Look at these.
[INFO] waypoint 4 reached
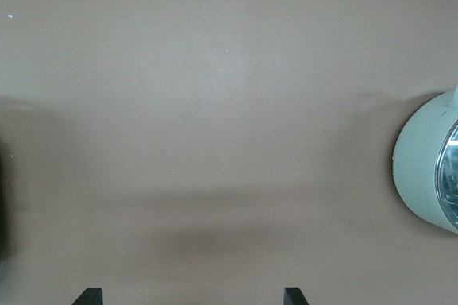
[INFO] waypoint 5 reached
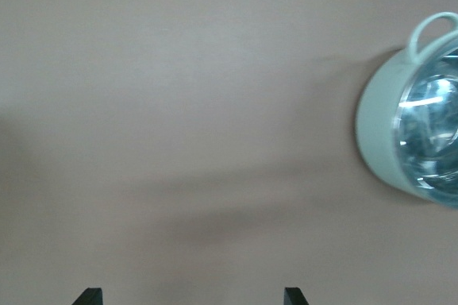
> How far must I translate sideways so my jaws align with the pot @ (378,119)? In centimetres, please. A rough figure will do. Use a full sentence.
The left-right offset of the pot @ (378,119) with respect to the end effector is 25 centimeters to the right.
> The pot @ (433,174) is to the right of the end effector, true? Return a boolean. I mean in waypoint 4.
True
